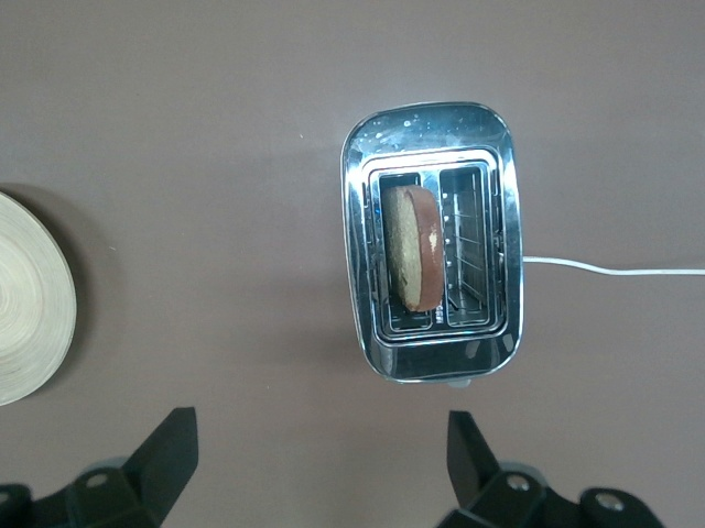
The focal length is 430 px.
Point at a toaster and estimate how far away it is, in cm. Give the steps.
Location: (452, 149)
Opposite edges: (424, 103), (442, 381)
Span in pixels = √((442 − 424)² + (381 − 103)²) = 279 px
Physical span ≈ 24.6 cm
Distance = focal length × physical span ÷ span in pixels = 430 × 24.6 ÷ 279 = 37.9 cm
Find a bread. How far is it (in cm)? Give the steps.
Location: (410, 209)
Opposite edges: (409, 186), (419, 310)
Span in pixels = √((419 − 409)² + (310 − 186)²) = 124 px
Physical span ≈ 10.0 cm
Distance = focal length × physical span ÷ span in pixels = 430 × 10.0 ÷ 124 = 34.7 cm
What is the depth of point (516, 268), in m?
0.373
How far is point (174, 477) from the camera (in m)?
0.132
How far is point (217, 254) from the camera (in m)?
0.565
